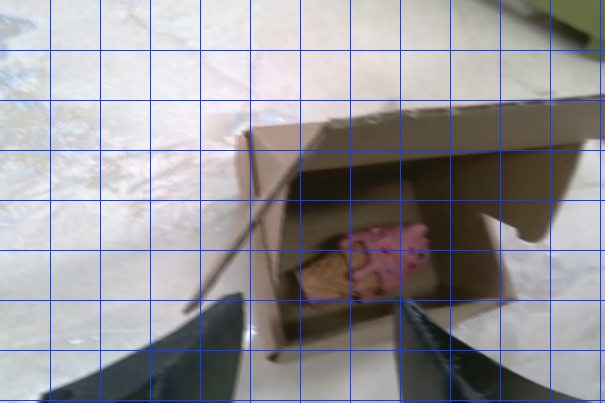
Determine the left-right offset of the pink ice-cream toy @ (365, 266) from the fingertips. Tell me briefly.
Should be 20mm right.
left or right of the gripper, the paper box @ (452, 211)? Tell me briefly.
That's right.
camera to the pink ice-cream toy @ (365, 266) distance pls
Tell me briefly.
Maybe 229mm.
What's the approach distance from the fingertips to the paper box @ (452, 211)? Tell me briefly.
That'd be 93mm.
